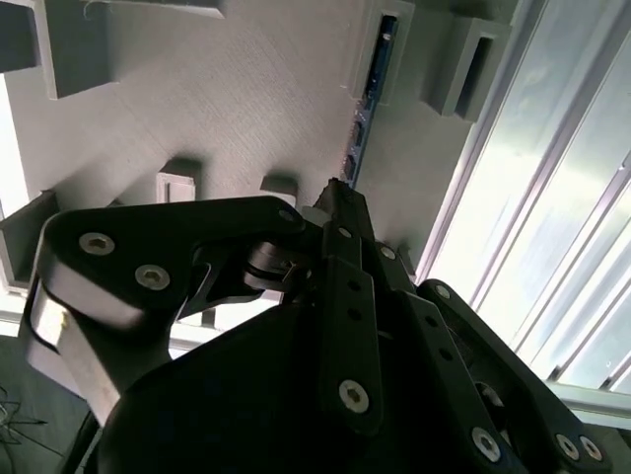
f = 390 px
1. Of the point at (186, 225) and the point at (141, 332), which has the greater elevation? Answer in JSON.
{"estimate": "point at (141, 332)"}
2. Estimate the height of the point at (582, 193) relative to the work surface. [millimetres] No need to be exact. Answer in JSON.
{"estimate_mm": 0}
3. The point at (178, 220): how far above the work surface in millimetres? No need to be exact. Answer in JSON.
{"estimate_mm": 96}
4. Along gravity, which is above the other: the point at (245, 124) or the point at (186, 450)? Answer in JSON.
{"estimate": "point at (186, 450)"}
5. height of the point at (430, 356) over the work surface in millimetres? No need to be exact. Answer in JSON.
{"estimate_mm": 121}
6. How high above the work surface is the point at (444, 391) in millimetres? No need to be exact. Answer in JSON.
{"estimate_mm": 130}
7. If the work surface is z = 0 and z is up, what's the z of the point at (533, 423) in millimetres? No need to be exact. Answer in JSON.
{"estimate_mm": 127}
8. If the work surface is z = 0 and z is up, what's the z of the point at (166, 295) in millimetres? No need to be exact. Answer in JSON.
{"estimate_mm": 121}
